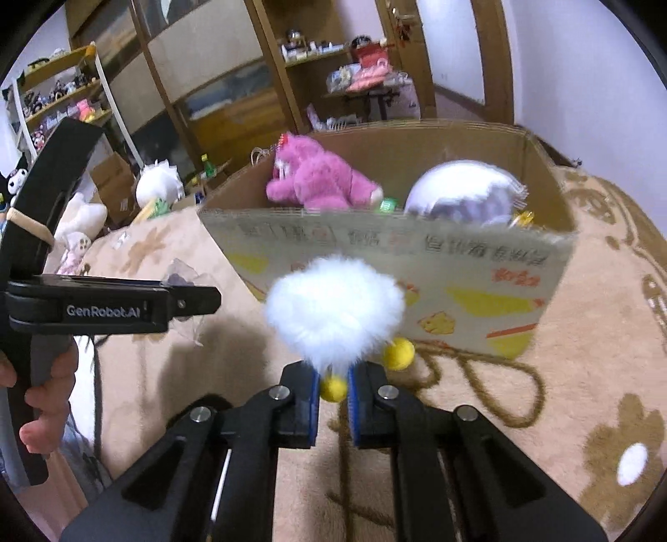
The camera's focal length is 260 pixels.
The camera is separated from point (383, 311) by 103 mm.
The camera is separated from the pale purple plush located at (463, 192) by 87 mm.
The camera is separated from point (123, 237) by 539 mm.
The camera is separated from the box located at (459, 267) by 107 mm.
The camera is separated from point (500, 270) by 96 mm.
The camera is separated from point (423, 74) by 1263 mm.
